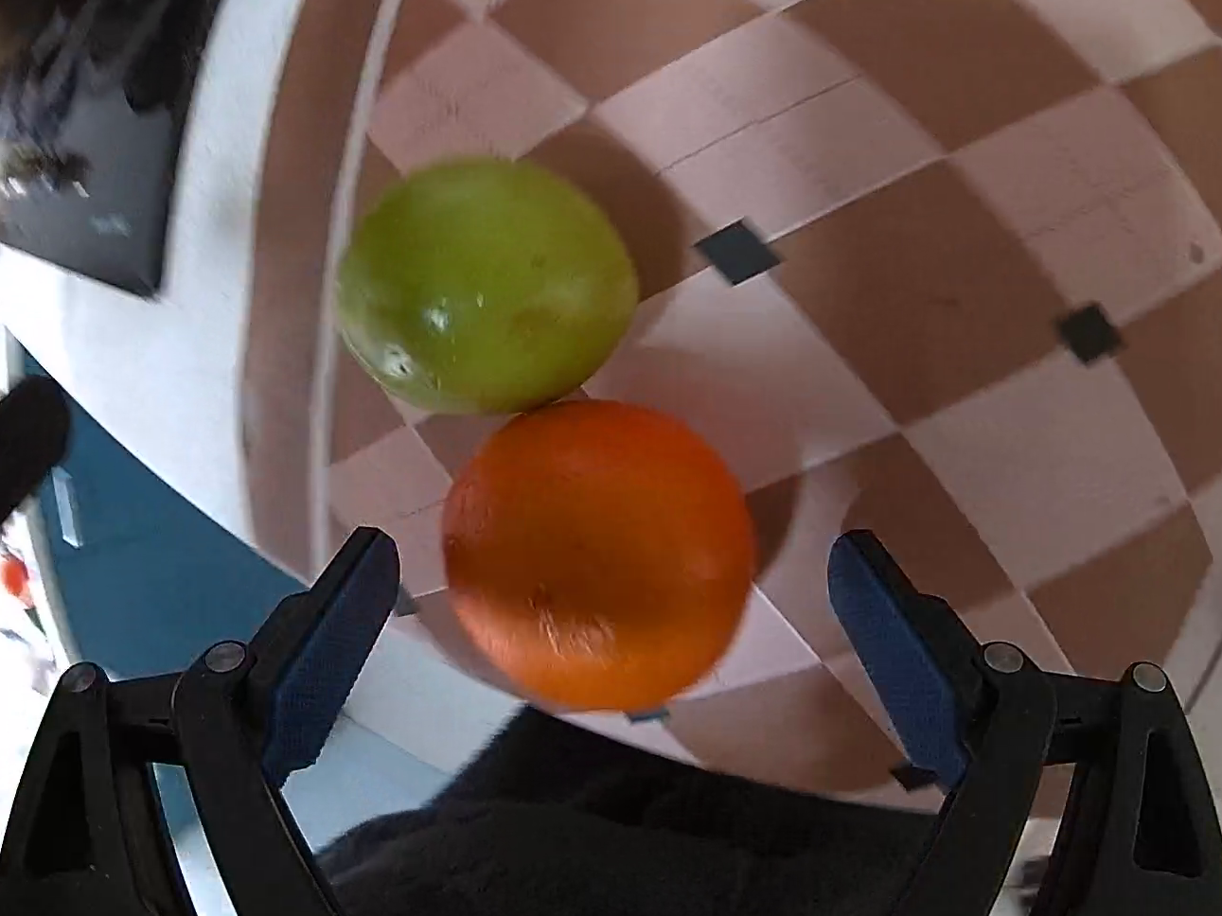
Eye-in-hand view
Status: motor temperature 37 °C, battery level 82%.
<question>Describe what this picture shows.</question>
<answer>A gripper with two blue-padded fingers reaches toward a round orange fruit beside a shiny green one on a brown and pink checkered surface.</answer>
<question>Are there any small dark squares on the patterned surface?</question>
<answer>Yes, there are small dark squares on it.</answer>
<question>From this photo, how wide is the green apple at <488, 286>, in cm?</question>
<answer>5.4 cm</answer>
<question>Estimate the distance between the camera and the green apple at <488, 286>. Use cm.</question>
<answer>9.7 cm</answer>
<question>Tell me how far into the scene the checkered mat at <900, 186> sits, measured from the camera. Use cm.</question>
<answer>11.0 cm</answer>
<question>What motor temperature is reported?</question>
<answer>The motor temperature is 37 °C.</answer>
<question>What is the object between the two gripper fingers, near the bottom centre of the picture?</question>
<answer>It is a round orange fruit.</answer>
